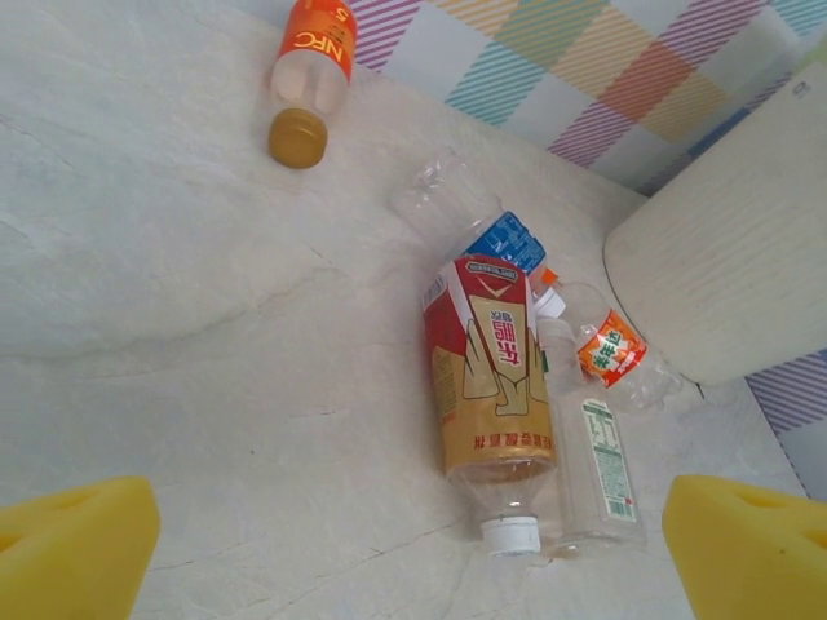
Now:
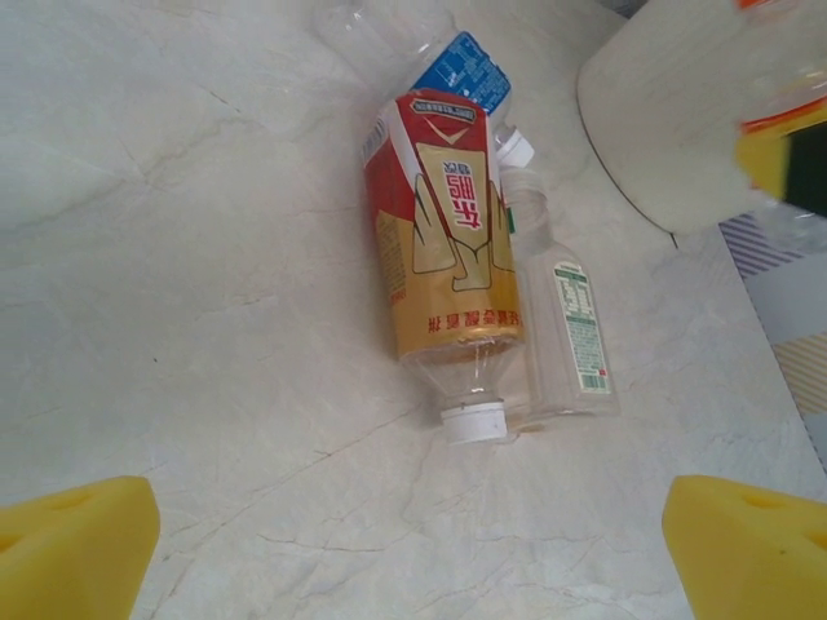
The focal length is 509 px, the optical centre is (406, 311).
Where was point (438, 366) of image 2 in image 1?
[481, 480]
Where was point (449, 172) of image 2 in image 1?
[494, 319]
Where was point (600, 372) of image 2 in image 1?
[626, 501]
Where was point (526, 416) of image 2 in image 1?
[558, 539]
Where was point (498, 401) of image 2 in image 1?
[532, 516]
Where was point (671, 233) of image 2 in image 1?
[697, 383]
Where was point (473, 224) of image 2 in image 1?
[514, 361]
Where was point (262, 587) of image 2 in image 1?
out of view
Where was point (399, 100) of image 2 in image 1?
[457, 261]
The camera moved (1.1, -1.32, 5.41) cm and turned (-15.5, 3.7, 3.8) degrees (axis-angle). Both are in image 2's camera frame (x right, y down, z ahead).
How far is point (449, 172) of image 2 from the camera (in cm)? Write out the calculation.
In image 1: (494, 319)
Lens distortion: small
Without the rotation = (494, 319) rotated by (15.5, -3.7, -3.8) degrees = (458, 174)
Parallax in x = 458 - 449 = 9 px, too small to triangulate
Depth ≈ 25.3 cm
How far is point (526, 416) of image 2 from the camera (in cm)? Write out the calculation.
In image 1: (558, 539)
Lens distortion: small
Without the rotation = (558, 539) rotated by (15.5, -3.7, -3.8) degrees = (522, 378)
Parallax in y = 378 - 416 = -38 px
Pixels from centre = 378 - 311 = 67 px
Depth = (focal length × move down - pixels from centre × move ahead) / parallax = (509 × (-1.32) - 67 × 5.41) / (-38) = (-671.88 - 362.47) / (-38) = -1034.35 / (-38) = 27.2 cm
